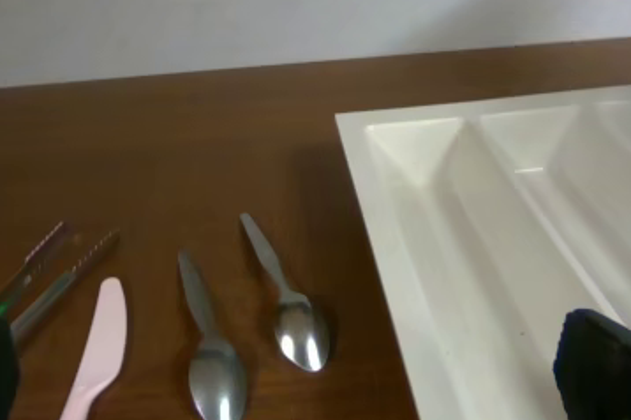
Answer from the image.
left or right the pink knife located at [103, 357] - left
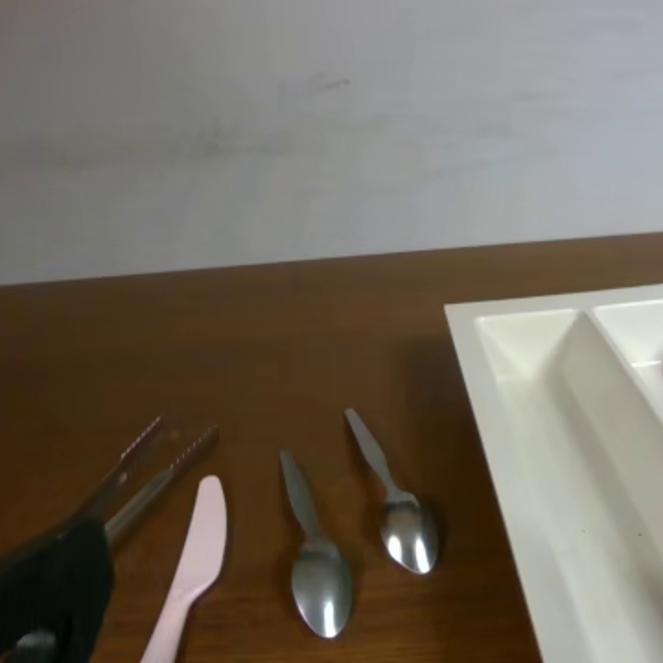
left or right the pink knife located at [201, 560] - left
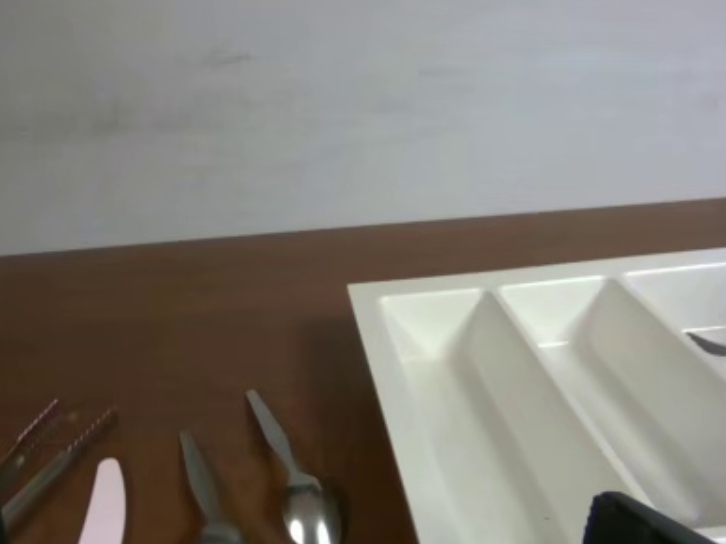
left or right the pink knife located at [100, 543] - left
